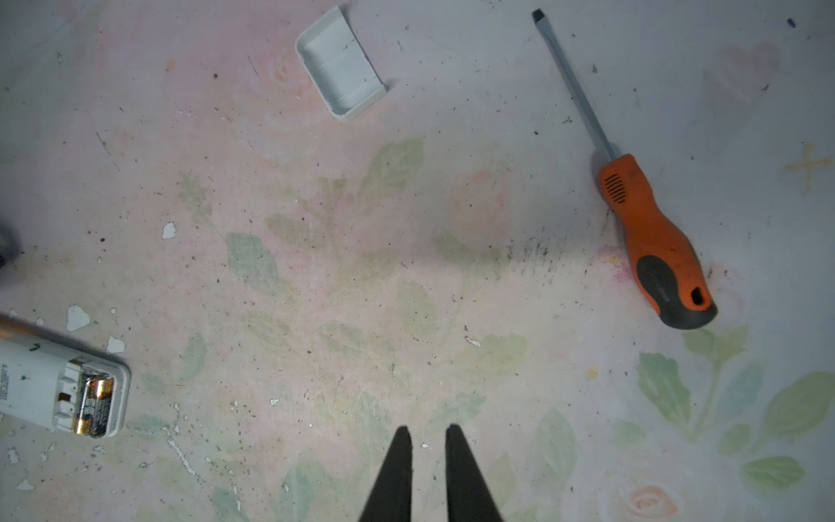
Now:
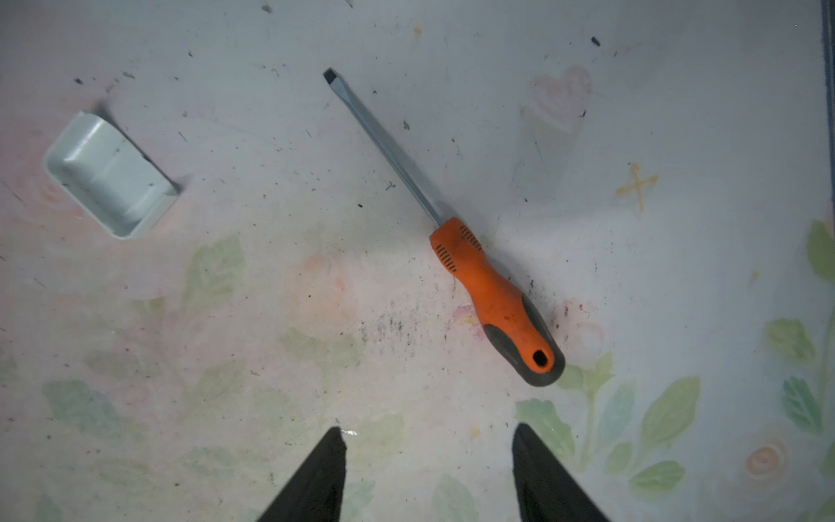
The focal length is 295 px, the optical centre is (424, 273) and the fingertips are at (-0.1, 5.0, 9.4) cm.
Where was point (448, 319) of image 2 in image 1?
[592, 255]
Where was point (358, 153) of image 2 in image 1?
[545, 86]
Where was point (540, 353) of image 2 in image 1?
[698, 292]
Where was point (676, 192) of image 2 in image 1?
out of view
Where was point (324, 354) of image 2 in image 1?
[470, 262]
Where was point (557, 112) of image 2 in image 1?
[740, 81]
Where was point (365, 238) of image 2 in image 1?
[534, 163]
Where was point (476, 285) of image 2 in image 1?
[643, 217]
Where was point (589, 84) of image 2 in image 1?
[777, 61]
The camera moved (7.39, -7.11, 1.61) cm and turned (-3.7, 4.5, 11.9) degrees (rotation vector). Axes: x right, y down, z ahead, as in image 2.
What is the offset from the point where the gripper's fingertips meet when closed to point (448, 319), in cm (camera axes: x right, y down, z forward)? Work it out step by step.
In image 1: (592, 255)
Lens distortion: small
With the camera's turn undone = (592, 255) rotated by (3.7, -4.5, -11.9) degrees = (555, 206)
Shift in y = 206 − 319 = -113 px
Pixels from centre = 206 − 273 = -67 px
Depth = (focal length × move down − pixels from centre × move ahead) ÷ shift = (295 × (-7.11) − (-67) × 1.61) ÷ (-113) = (-2097.45 − (-107.87)) ÷ (-113) = -1989.58 ÷ (-113) = 17.6 cm
Right of the camera = (x − centre x) × depth ÷ focal length = (448 − 424) × 17.6 ÷ 295 = 1.4 cm
Down from the camera = (y − centre y) × depth ÷ focal length = (319 − 273) × 17.6 ÷ 295 = 2.7 cm
From the fingertips = (right, down, depth) − fingertips = (1.4, 2.7, 17.6) − (-0.1, 5.0, 9.4) = (1.5, -2.3, 8.2) cm
Would the fingertips close on that exact spot? no
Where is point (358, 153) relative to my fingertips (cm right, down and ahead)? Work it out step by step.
In image 1: (545, 86)
Lens distortion: small
With the camera's turn undone = (545, 86) rotated by (3.7, -4.5, -11.9) degrees = (480, 44)
Shift in x = 480 − 358 = 122 px
Pixels from centre = 480 − 424 = 56 px
Depth = (focal length × move right − pixels from centre × move ahead) ÷ shift = (295 × 7.39 − 56 × 1.61) ÷ 122 = (2180.05 − 90.16) ÷ 122 = 2089.89 ÷ 122 = 17.1 cm
Right of the camera ≈ -3.8 cm
Down from the camera ≈ -6.5 cm
From the fingertips = (right, down, depth) − fingertips = (-3.8, -6.5, 17.1) − (-0.1, 5.0, 9.4) = (-3.7, -11.5, 7.7) cm
Would the fingertips close on that exact spot? no
